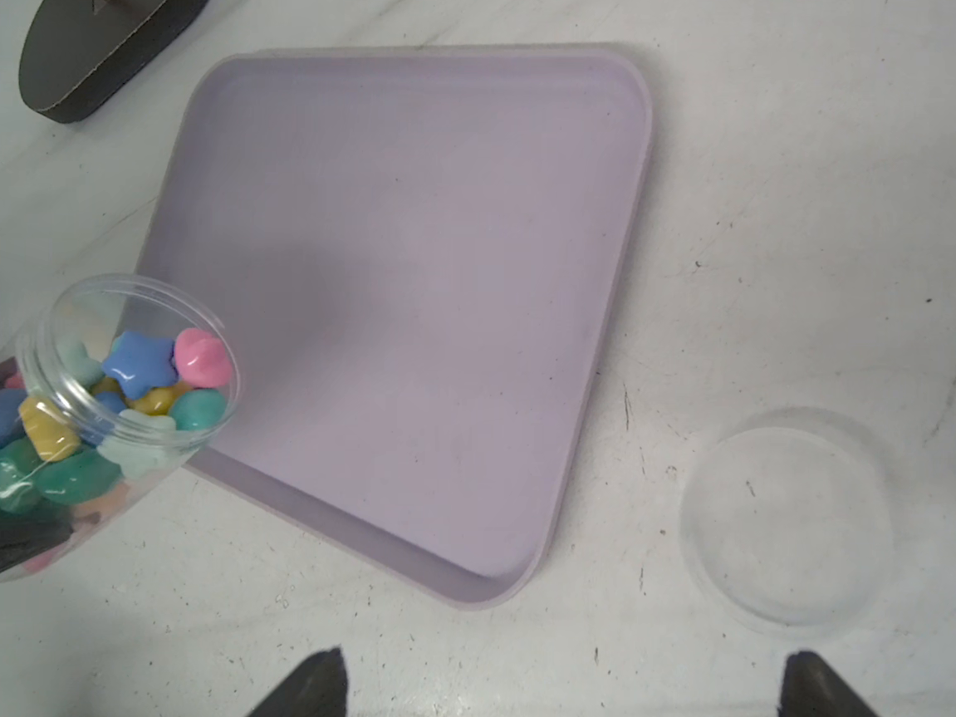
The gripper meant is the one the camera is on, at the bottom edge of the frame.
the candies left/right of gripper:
left
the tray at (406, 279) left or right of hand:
left
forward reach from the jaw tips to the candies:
0.11 meters
